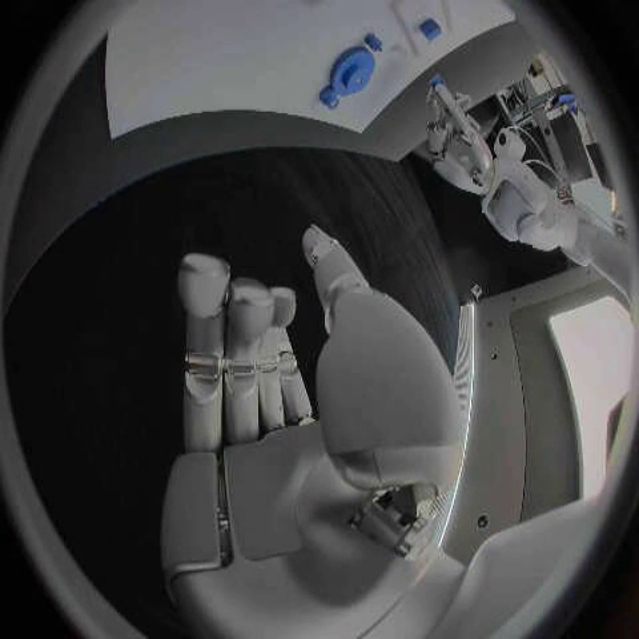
### How far is the spot at pixel 345,183 from me, looking through this camera?
0.92 metres.

### Of the two, the spot at pixel 466,289 and the spot at pixel 442,284, which one is farther back?
The spot at pixel 466,289.

### I want to know how far the spot at pixel 362,250 is from the camera.
0.97 metres.

### Next: the spot at pixel 424,228 or the spot at pixel 382,244, which is closer to the camera?
The spot at pixel 382,244.

